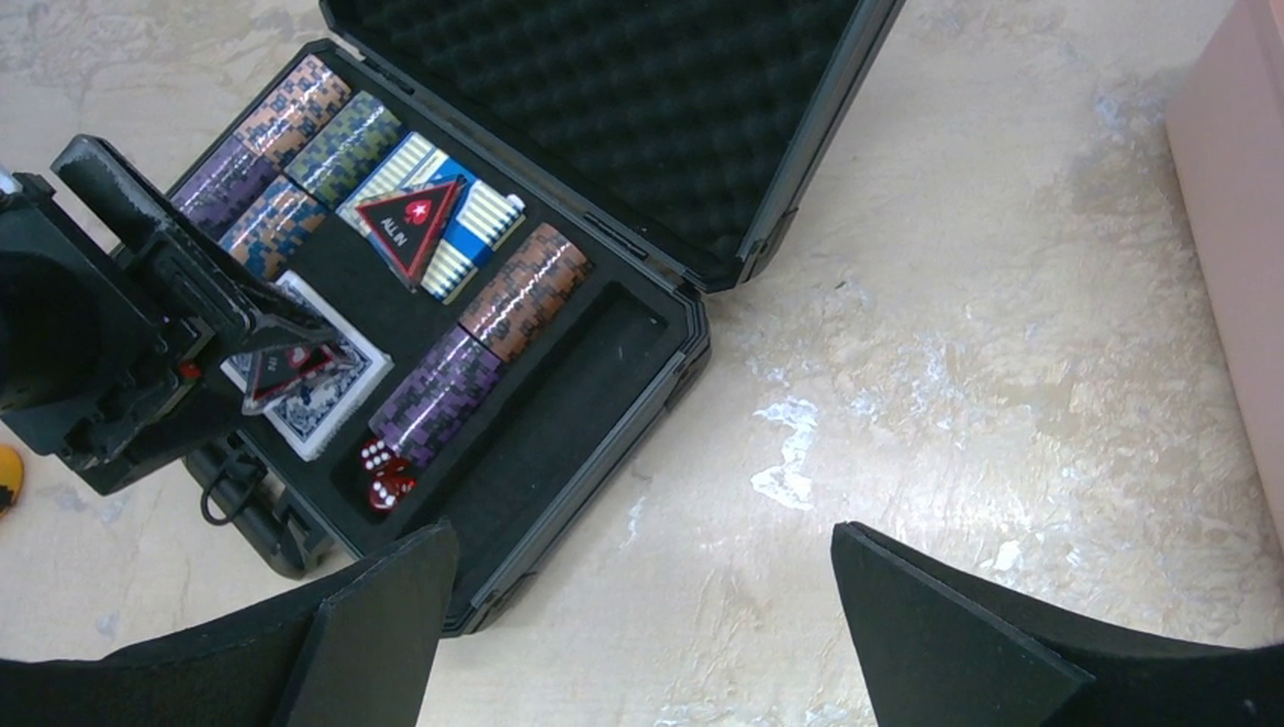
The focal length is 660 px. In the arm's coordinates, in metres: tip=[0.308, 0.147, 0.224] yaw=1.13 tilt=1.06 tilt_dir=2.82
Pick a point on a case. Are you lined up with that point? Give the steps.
Case: pixel (644, 114)
Going straight down, the gripper lands at: (730, 562)
Error right in the image ≈ -0.026 m
Error up in the image ≈ 0.215 m
Image right, in the arm's axes = (cos(yaw), sin(yaw)) = (cos(1.13), sin(1.13)) = (0.427, 0.904)
Image up, in the arm's axes = (-sin(yaw), cos(yaw)) = (-0.904, 0.427)
Move = error right × image right + error up × image up = -0.026 × (0.427, 0.904) + 0.215 × (-0.904, 0.427) = (-0.205, 0.068) m
New position = tip + move = (0.308, 0.147) + (-0.205, 0.068) = (0.103, 0.215) m
Length of the move = √((-0.205)² + 0.068²) = 0.216 m
Lined up (within 0.02 m)? 0.216 ≥ 0.02, so no
